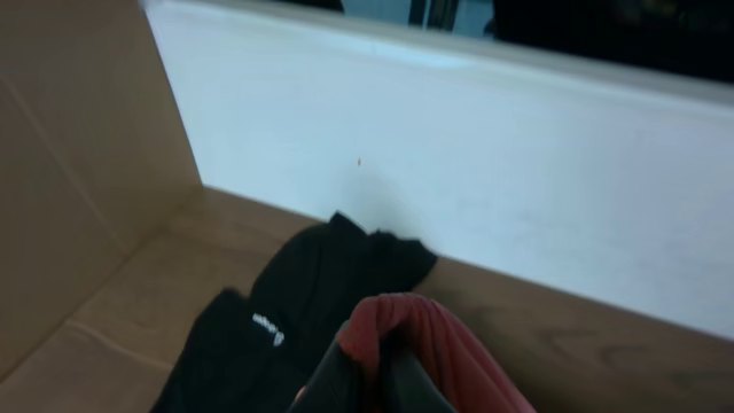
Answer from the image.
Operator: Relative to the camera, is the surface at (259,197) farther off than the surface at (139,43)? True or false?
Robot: True.
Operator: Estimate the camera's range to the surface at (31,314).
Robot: It's 52.3 cm away.
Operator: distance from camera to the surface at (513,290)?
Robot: 66.4 cm from the camera.
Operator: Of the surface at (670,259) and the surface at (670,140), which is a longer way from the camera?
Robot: The surface at (670,259) is further.
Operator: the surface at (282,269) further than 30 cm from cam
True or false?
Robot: True.
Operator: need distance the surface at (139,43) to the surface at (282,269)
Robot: Straight line: 42.4 cm.
